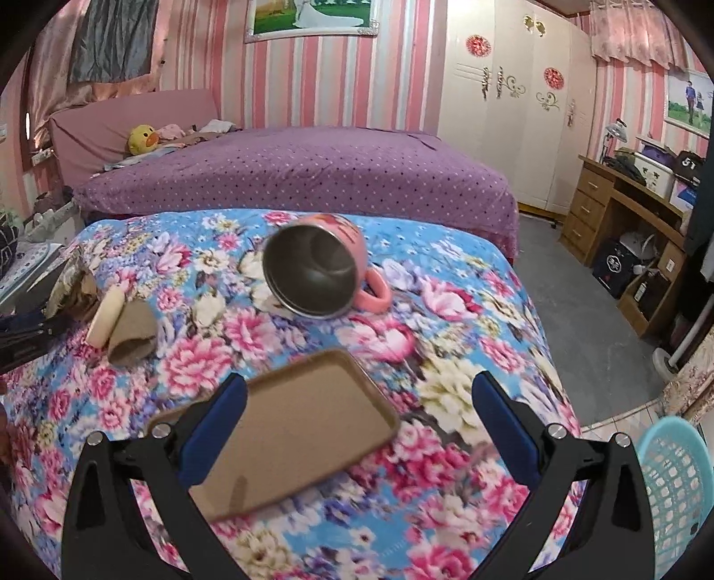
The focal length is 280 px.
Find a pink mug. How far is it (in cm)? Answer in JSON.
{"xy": [316, 268], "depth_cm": 23.7}
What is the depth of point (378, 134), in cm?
159.9
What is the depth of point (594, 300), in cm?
114.3
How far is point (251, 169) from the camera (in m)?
0.815
